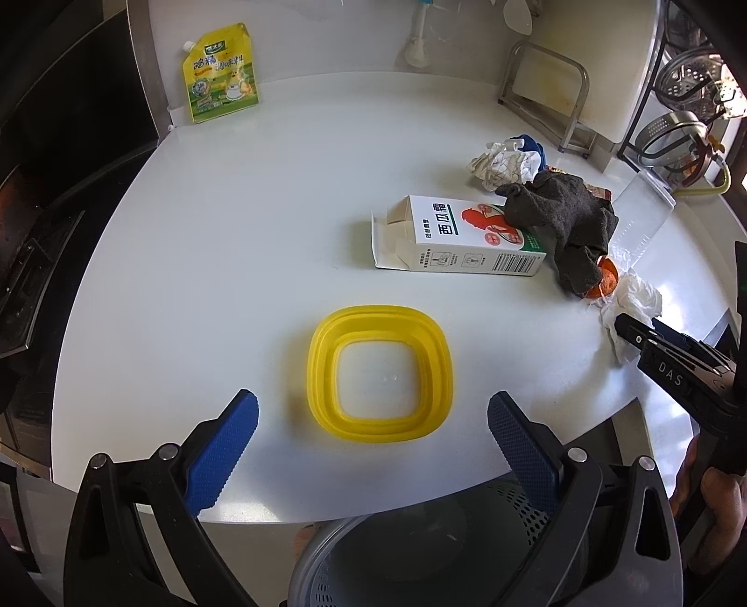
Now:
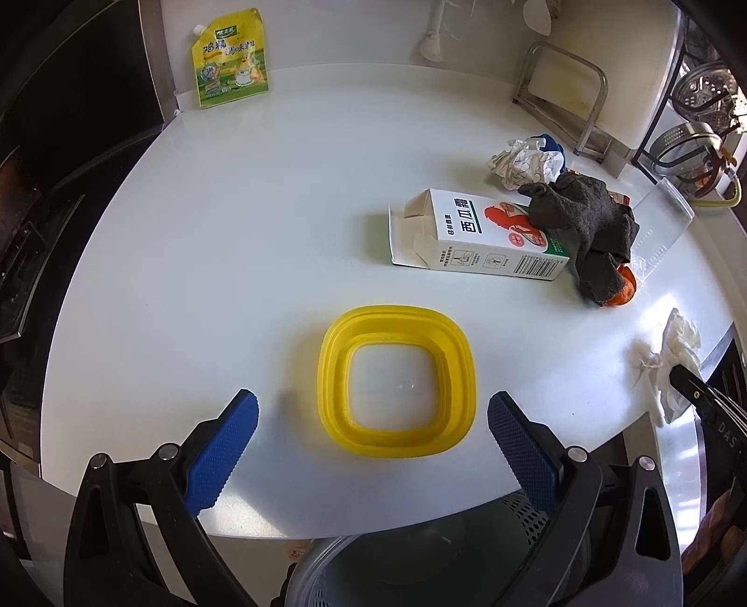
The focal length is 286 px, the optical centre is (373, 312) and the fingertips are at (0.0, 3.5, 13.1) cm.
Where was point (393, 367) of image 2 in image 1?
[377, 362]
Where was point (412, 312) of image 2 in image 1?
[394, 311]
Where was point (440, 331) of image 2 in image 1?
[421, 327]
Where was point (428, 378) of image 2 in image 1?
[410, 370]
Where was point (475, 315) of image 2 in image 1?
[455, 312]
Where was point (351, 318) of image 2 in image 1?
[337, 318]
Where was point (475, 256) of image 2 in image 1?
[453, 257]
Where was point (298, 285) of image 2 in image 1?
[290, 291]
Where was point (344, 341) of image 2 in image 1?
[331, 340]
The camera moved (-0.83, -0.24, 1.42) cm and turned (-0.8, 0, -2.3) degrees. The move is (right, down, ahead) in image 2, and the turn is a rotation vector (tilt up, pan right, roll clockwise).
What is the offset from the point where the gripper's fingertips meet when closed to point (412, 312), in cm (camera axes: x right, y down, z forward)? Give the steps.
In image 1: (394, 311)
Lens distortion: small
With the camera's turn undone = (394, 311) rotated by (0.8, 0, 2.3) degrees = (394, 308)
Parallax in x = 394 - 412 = -18 px
Pixels from centre = 394 - 373 = 21 px
Depth = (focal length * move right - pixels from centre * move ahead) / parallax = (286 * (-0.83) - 21 * 1.42) / (-18) = (-237.38 - 29.82) / (-18) = -267.2 / (-18) = 14.8 cm
Right of the camera = (x - centre x) * depth / focal length = (412 - 373) * 14.8 / 286 = 2.0 cm
Down from the camera = (y - centre y) * depth / focal length = (312 - 312) * 14.8 / 286 = 0.0 cm
From the fingertips = (right, down, depth) - fingertips = (2.0, 0.0, 14.8) - (0.0, 3.5, 13.1) = (2.0, -3.5, 1.7) cm
Would closing now pinch that exact spot? no
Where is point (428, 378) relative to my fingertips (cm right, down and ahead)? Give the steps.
In image 1: (410, 370)
Lens distortion: small
With the camera's turn undone = (410, 370) rotated by (0.8, 0, 2.3) degrees = (408, 367)
Parallax in x = 408 - 428 = -20 px
Pixels from centre = 408 - 373 = 35 px
Depth = (focal length * move right - pixels from centre * move ahead) / parallax = (286 * (-0.83) - 35 * 1.42) / (-20) = (-237.38 - 49.7) / (-20) = -287.08 / (-20) = 14.4 cm
Right of the camera = (x - centre x) * depth / focal length = (428 - 373) * 14.4 / 286 = 2.8 cm
Down from the camera = (y - centre y) * depth / focal length = (378 - 312) * 14.4 / 286 = 3.3 cm
From the fingertips = (right, down, depth) - fingertips = (2.8, 3.3, 14.4) - (0.0, 3.5, 13.1) = (2.8, -0.2, 1.3) cm
Would closing now pinch that exact spot? maybe
